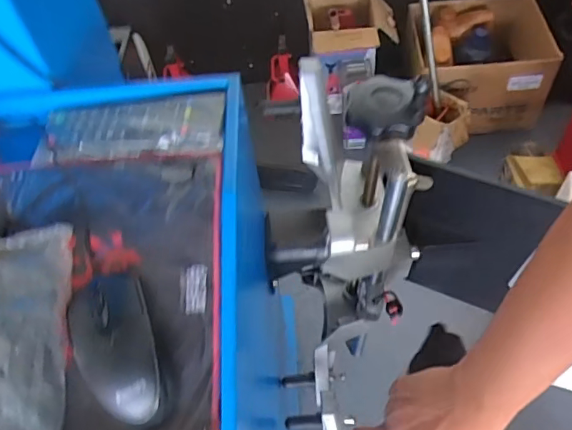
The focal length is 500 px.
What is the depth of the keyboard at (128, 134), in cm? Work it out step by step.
Edge pixels: (40, 140), (223, 122)
True span: about 16.5 cm
Span in pixels = sqrt((223 - 40)^2 + (140 - 122)^2) = 184 px
Depth = focal length * true span / span in pixels = 500 * 16.5 / 184 = 44.8 cm
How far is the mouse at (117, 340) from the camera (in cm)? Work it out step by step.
Edge pixels: (98, 276), (130, 424)
True span: about 10.8 cm
Span in pixels = sqrt((130 - 98)^2 + (424 - 276)^2) = 151 px
Depth = focal length * true span / span in pixels = 500 * 10.8 / 151 = 35.8 cm
